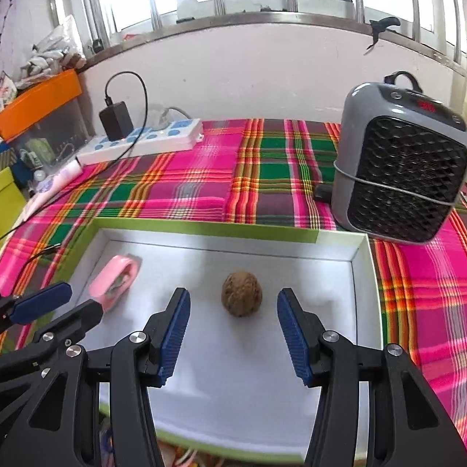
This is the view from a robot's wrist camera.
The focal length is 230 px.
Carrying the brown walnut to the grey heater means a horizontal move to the right in the frame.
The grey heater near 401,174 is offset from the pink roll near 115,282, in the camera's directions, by 0.21 meters to the right, 0.08 meters up and 0.04 meters back.
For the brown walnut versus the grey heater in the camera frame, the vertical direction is down.
